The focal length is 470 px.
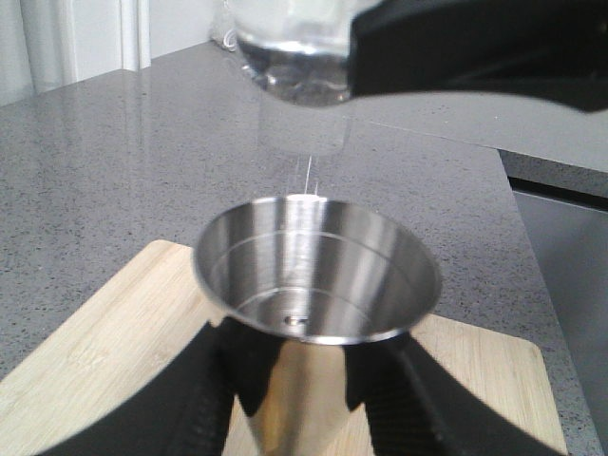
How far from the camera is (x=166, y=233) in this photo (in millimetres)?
394

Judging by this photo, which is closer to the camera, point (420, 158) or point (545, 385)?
point (545, 385)

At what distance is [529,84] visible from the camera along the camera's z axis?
4.53 inches

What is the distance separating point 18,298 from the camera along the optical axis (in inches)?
11.96

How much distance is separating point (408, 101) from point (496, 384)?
2.364 feet

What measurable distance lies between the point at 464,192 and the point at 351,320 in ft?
1.60

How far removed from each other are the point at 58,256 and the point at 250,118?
1.296 feet

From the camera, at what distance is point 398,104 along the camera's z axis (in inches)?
34.95

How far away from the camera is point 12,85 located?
604 mm

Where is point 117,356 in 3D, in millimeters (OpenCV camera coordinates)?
(-101, 79, 254)

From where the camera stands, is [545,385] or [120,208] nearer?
[545,385]

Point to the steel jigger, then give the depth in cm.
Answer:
(318, 275), 11.9 cm

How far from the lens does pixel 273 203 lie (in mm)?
110

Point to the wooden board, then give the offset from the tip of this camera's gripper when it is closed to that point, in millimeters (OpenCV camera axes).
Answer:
(105,343), offset (-109, 41, 145)

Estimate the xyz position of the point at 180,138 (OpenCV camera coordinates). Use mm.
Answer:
(-153, -88, 581)

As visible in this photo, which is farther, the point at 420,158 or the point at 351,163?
the point at 420,158

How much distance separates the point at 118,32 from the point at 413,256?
0.80m

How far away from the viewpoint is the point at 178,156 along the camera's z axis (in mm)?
533

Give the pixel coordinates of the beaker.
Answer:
[295, 57]

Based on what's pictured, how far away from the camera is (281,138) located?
25.02 inches
